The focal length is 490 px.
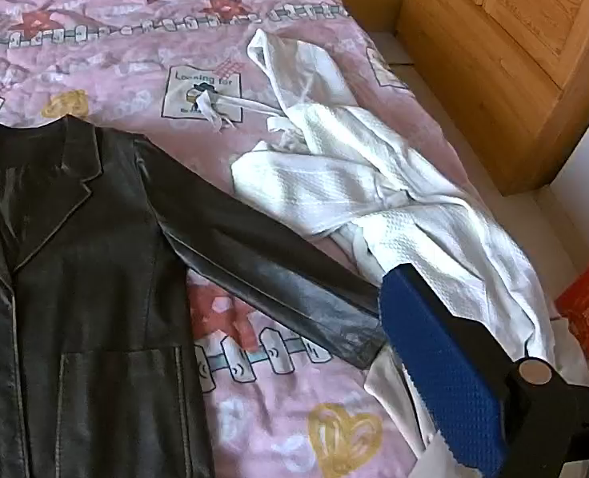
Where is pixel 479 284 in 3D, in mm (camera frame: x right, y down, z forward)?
(314, 88, 791)

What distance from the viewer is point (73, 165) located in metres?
0.833

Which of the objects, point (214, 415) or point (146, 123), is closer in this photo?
point (214, 415)

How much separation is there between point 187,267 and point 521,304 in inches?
22.51

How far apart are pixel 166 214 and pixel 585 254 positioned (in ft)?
4.664

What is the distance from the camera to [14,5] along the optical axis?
1.102 metres

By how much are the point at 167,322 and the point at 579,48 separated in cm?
132.5

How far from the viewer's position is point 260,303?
75.8 cm

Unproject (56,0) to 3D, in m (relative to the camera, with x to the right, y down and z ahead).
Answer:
(-0.664, -0.667, 1.146)

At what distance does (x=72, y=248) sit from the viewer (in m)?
0.743

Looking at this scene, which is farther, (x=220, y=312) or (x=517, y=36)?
(x=517, y=36)

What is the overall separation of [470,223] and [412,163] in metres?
0.181

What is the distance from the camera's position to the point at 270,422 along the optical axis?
65.8 centimetres

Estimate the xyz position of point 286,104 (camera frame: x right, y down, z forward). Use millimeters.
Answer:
(-13, -292, 1042)

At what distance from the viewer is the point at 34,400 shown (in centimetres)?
59.4

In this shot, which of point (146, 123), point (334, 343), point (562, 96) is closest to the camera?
point (334, 343)

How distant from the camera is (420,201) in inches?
35.54

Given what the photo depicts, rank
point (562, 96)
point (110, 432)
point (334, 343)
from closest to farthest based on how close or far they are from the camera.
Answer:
point (110, 432) → point (334, 343) → point (562, 96)

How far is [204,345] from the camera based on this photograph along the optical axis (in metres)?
0.709

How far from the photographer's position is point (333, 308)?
0.743 m

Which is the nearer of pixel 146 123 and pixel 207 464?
pixel 207 464

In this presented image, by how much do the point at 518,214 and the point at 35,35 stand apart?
64.20 inches

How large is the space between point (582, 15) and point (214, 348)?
1.322 metres
